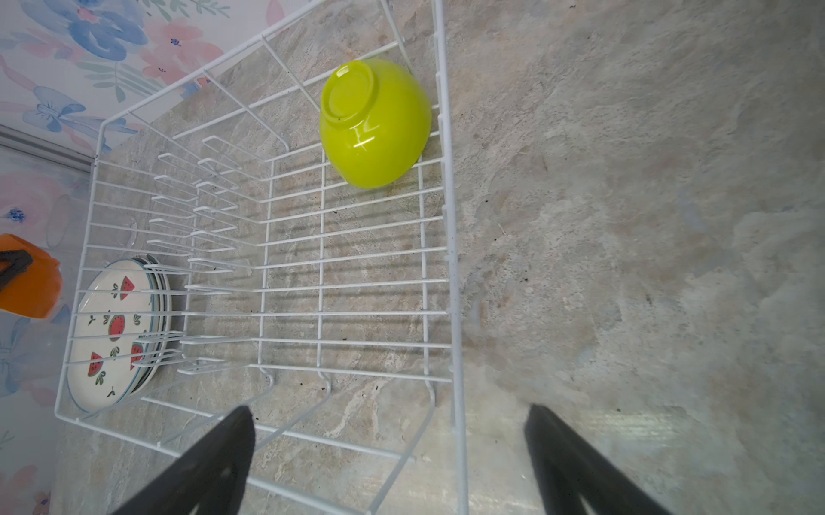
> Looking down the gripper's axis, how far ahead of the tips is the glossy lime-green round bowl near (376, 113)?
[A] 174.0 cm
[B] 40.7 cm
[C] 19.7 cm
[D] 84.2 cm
[C] 19.7 cm
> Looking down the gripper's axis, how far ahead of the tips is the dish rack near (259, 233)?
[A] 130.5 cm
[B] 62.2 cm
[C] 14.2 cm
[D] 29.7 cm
[D] 29.7 cm
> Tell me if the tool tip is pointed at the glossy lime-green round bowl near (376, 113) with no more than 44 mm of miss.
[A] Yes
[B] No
[B] No
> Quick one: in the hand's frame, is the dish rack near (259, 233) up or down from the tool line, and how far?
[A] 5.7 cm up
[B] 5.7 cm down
[B] 5.7 cm down
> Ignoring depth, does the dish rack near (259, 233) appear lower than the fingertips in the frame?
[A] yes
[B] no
[B] no
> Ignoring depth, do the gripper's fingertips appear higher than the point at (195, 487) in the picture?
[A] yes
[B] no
[A] yes
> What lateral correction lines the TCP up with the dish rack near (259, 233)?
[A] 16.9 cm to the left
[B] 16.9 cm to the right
[A] 16.9 cm to the left
